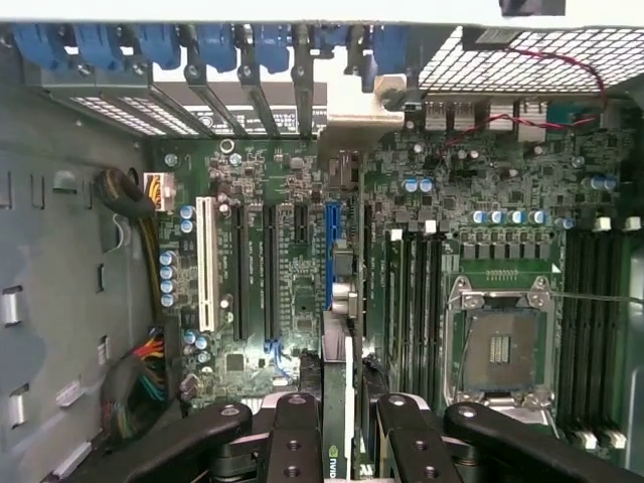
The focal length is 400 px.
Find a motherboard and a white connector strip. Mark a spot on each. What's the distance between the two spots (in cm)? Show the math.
Motherboard: pixel (470, 228), depth ≈ 26.7 cm
White connector strip: pixel (206, 205), depth ≈ 24.8 cm
Offset in the image plane ≈ 17.3 cm
Depth offset = 26.7 - 24.8 = 1.9 cm
Straight-line distance = √(offset in the image plane² + depth offset²) = √(17.3² + 1.9²) = 17.4 cm
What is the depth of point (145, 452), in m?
0.081
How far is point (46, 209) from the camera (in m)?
0.165
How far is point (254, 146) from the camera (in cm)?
25.9
